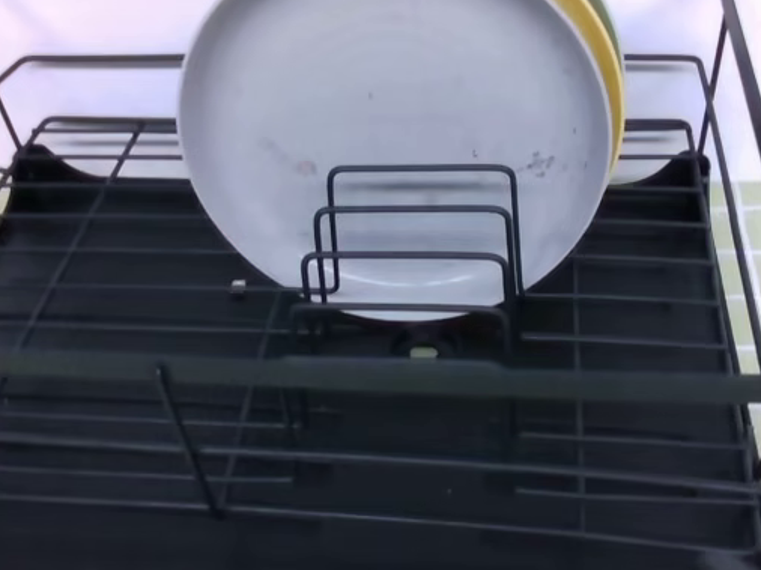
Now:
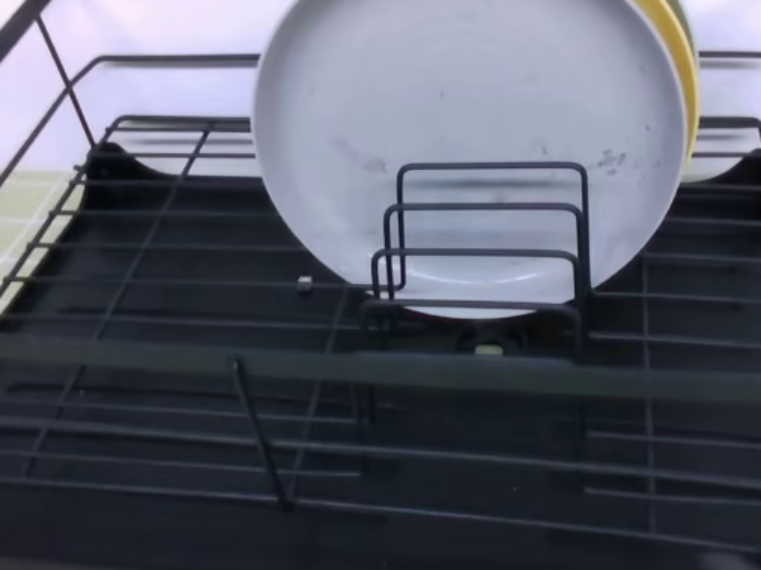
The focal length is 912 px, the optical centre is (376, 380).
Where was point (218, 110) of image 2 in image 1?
[148, 111]
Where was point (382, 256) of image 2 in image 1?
[313, 259]
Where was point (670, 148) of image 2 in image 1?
[596, 150]
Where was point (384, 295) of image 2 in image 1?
[316, 298]
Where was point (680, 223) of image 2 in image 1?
[609, 224]
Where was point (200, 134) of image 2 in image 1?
[130, 135]
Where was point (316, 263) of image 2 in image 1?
[248, 266]
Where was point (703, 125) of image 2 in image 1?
[630, 128]
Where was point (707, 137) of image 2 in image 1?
[635, 139]
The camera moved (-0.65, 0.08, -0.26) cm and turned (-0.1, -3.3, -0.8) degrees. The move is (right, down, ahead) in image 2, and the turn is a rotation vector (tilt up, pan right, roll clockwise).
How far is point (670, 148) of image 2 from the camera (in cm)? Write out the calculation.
Same point in image 1: (596, 150)
Lens distortion: small
Without the rotation = (596, 150) rotated by (0.1, 3.3, 0.8) degrees = (656, 148)
Shift in x = 656 - 670 = -14 px
Pixels from centre = 656 - 376 = 280 px
Depth = (focal length · move right - pixels from centre · move ahead) / shift = (912 · (-0.65) - 280 · (-0.26)) / (-14) = (-592.8 - (-72.8)) / (-14) = -520 / (-14) = 37.1 cm
